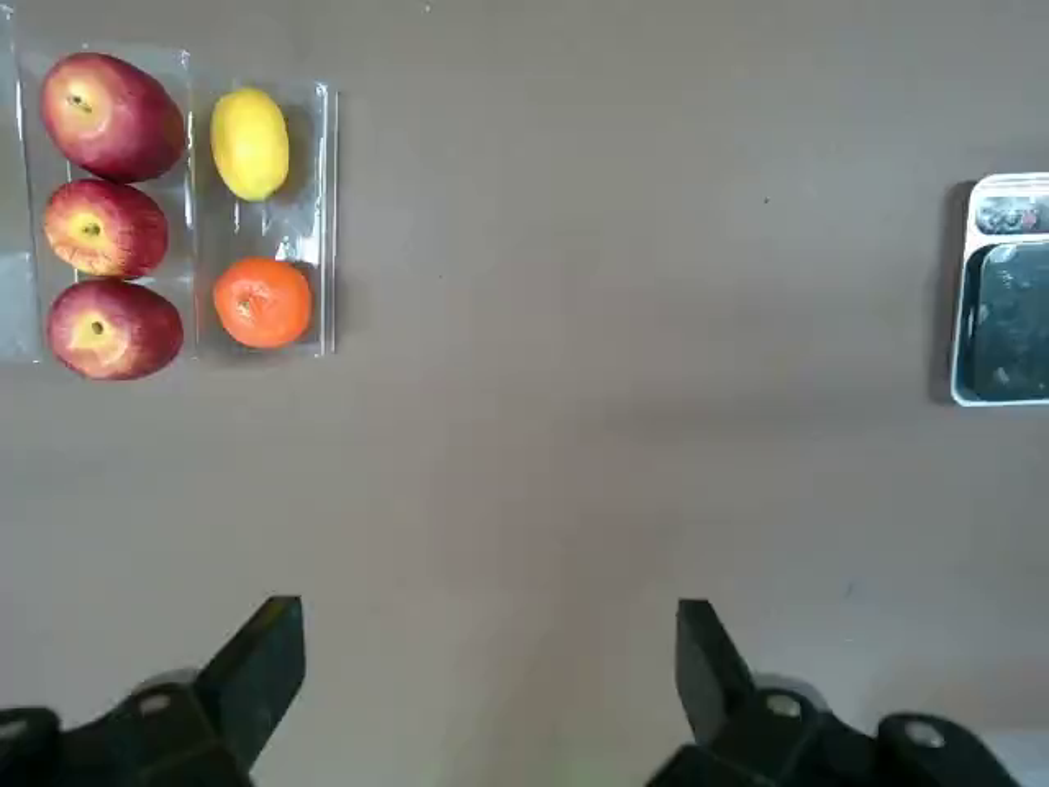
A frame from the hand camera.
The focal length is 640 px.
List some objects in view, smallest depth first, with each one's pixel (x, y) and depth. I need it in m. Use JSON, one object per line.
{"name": "red apple", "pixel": [107, 115], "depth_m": 0.403}
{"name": "red apple", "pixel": [95, 227], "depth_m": 0.425}
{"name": "red apple", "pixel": [99, 328], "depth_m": 0.439}
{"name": "clear plastic tray", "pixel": [20, 335], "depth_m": 0.461}
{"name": "yellow lemon", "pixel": [249, 135], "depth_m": 0.473}
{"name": "clear plastic tray", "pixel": [208, 228], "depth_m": 0.541}

